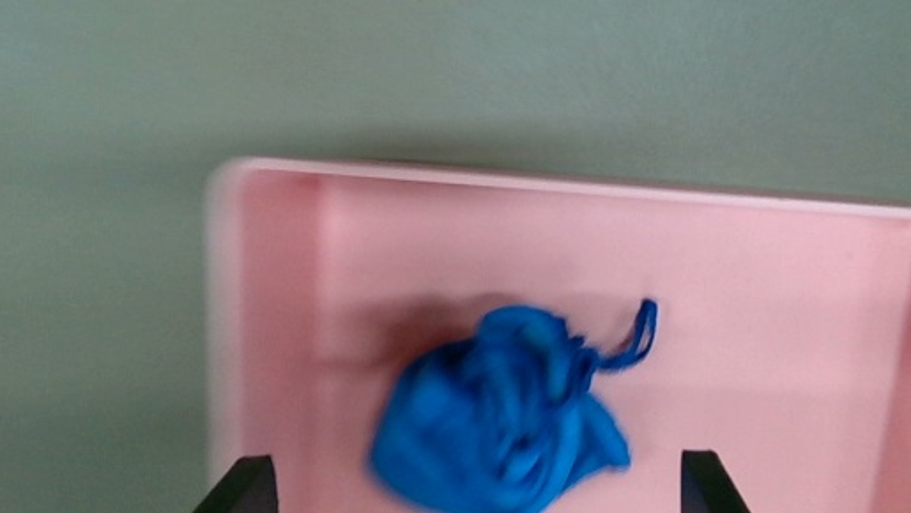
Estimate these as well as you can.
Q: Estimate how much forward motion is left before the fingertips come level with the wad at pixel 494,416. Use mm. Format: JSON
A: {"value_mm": 145}
